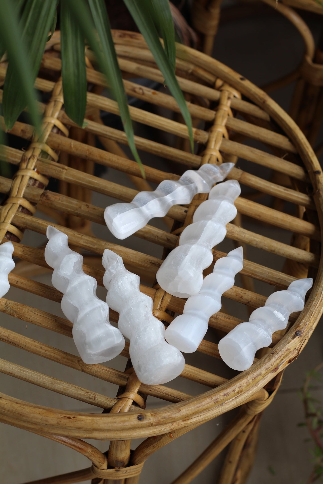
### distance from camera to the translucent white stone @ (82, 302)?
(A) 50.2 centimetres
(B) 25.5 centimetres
A

